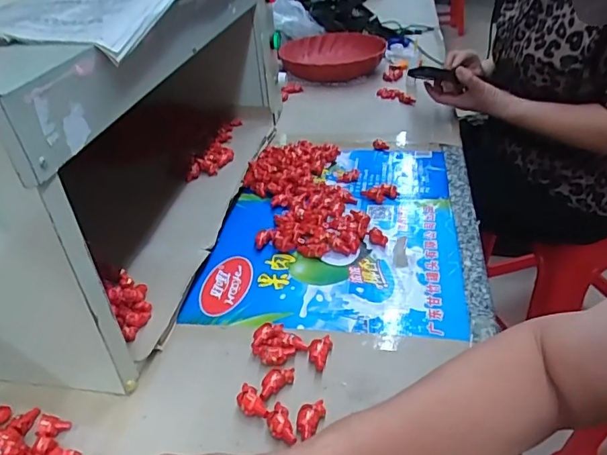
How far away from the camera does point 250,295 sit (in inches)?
20.75

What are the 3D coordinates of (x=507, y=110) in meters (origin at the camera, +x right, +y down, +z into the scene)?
(0.349, -0.201, 0.839)

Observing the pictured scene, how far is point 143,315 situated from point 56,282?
0.398ft

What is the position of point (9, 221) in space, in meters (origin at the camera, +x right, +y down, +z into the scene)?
(-0.204, -0.004, 0.340)

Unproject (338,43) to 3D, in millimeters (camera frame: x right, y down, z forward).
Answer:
(84, -449, 1193)

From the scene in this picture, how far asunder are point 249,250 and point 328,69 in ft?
1.936

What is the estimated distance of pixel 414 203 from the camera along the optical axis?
2.155ft

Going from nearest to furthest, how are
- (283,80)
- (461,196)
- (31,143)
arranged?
(31,143), (461,196), (283,80)

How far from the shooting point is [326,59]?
1.186m

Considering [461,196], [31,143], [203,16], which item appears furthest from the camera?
[461,196]

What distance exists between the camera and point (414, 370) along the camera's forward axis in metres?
0.433

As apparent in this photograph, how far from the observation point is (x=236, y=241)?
608 mm

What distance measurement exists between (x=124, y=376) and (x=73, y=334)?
0.061 metres

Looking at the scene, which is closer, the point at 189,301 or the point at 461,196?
the point at 189,301

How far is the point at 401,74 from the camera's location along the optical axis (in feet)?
3.499

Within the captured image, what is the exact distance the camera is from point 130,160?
0.725 meters

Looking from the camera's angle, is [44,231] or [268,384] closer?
[44,231]

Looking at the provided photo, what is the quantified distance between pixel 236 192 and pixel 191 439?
351 millimetres

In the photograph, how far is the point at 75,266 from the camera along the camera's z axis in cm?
36.1

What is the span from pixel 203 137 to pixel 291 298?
0.416m

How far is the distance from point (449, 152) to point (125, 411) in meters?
0.603

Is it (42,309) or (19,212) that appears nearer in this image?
(19,212)

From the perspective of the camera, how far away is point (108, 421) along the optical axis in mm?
421
